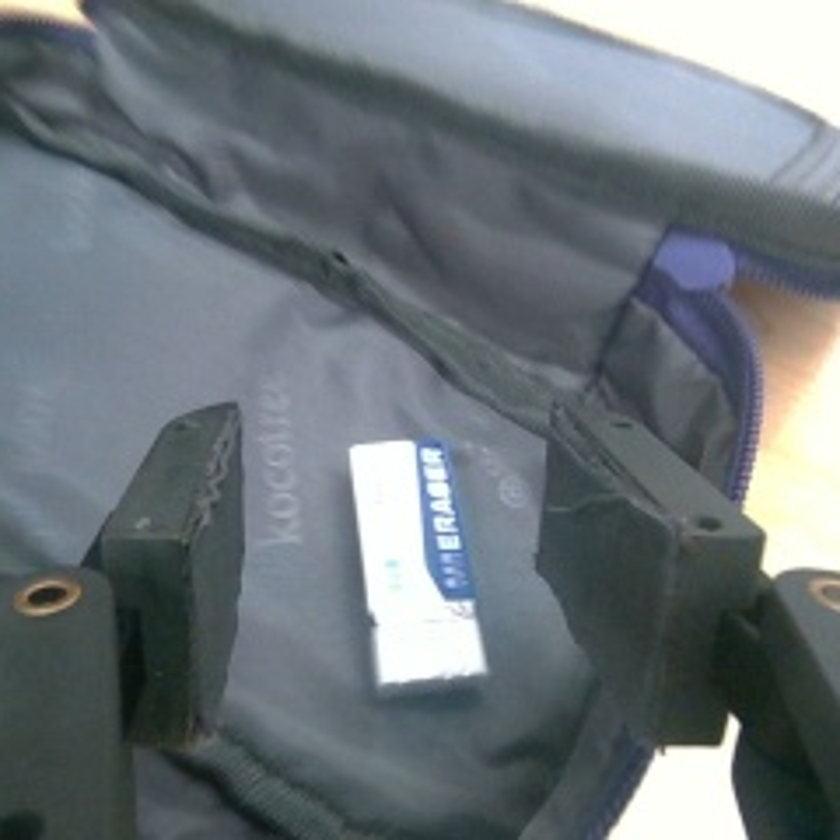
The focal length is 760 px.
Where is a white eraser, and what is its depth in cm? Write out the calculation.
Position in the image: (421, 565)
Edges: (403, 443), (432, 686)
Size in the image = sqrt((432 - 403)^2 + (686 - 443)^2) = 245 px
Real size: about 4.3 cm
Depth = focal length * real size / size in the image = 760 * 4.3 / 245 = 13.3 cm
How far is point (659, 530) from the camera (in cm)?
7.2
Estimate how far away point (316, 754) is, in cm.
11.8
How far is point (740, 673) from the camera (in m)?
0.07
